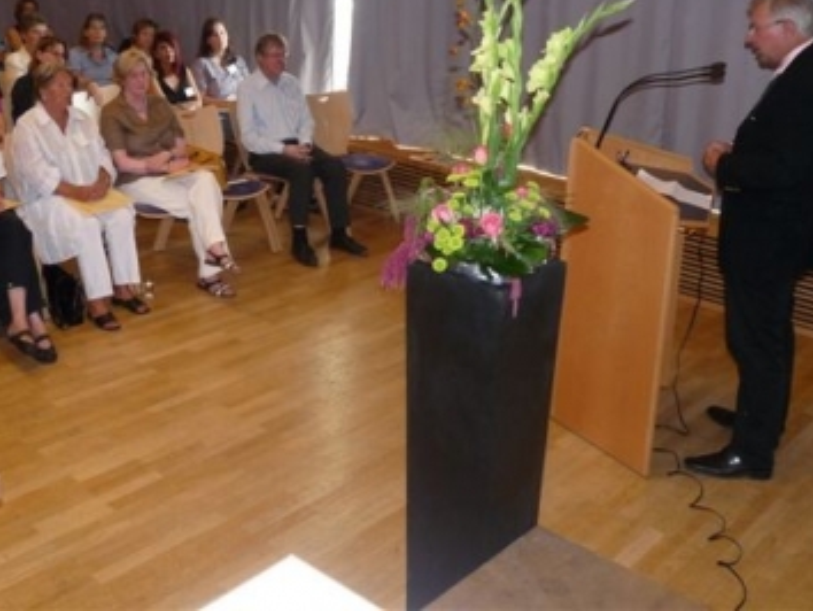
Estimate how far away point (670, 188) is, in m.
3.164
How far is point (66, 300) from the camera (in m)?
4.332
